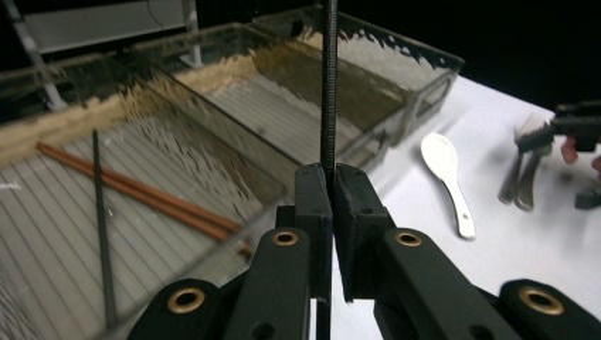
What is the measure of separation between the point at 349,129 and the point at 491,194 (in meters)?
0.17

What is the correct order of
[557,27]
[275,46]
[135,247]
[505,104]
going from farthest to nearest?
[557,27]
[505,104]
[275,46]
[135,247]

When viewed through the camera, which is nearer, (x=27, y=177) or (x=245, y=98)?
(x=27, y=177)

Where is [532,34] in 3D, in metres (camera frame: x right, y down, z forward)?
(0.534, -0.309, 0.697)

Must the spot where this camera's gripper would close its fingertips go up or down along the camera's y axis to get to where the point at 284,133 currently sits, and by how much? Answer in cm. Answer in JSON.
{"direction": "up", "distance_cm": 4.9}

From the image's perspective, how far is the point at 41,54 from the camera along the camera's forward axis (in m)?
1.28

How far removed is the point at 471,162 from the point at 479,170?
0.050 feet

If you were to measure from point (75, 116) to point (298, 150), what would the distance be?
0.24m

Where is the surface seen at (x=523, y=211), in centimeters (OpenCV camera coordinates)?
(23.7, 4.5, 32.1)

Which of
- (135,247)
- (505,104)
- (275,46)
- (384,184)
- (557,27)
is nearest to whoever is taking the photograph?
(135,247)

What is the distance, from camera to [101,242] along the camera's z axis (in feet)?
0.77

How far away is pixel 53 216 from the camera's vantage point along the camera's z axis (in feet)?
0.82

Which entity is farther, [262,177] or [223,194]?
[223,194]

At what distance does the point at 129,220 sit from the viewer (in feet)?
0.84

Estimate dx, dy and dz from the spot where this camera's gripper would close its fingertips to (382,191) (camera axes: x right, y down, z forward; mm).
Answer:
(75, 17, 205)

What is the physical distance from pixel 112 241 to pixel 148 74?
0.17m

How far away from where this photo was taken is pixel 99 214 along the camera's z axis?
0.820 ft

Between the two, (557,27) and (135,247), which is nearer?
(135,247)

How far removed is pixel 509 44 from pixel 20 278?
0.96 meters

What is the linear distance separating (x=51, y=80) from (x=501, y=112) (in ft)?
1.89

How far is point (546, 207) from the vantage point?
1.083ft

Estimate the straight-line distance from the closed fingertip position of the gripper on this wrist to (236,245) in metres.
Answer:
0.09

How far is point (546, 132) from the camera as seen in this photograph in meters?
0.33

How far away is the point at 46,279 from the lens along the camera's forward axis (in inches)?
8.38

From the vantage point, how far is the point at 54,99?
29.7cm

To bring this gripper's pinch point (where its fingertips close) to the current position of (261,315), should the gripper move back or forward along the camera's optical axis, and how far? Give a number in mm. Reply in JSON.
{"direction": "back", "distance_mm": 63}

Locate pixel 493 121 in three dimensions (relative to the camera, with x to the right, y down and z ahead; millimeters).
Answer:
(289, -72, 453)
